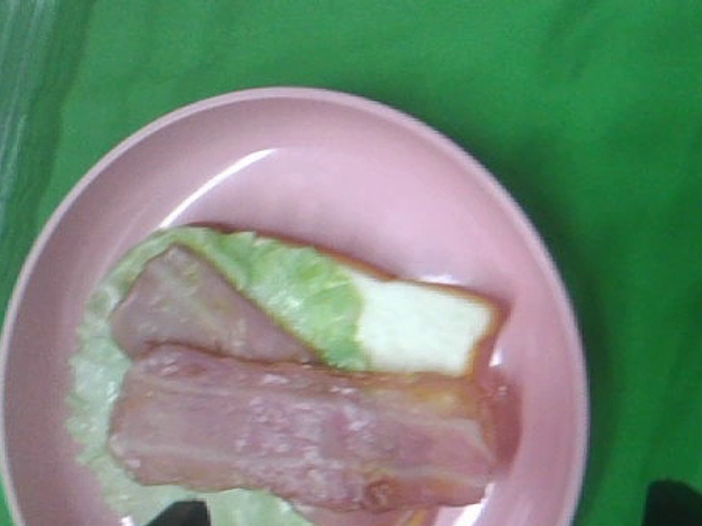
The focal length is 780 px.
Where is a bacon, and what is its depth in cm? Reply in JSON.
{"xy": [318, 436], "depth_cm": 26.1}
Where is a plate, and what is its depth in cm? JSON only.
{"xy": [336, 170], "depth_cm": 28.1}
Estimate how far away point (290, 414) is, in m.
0.264
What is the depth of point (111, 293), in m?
0.277
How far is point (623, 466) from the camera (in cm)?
26.5
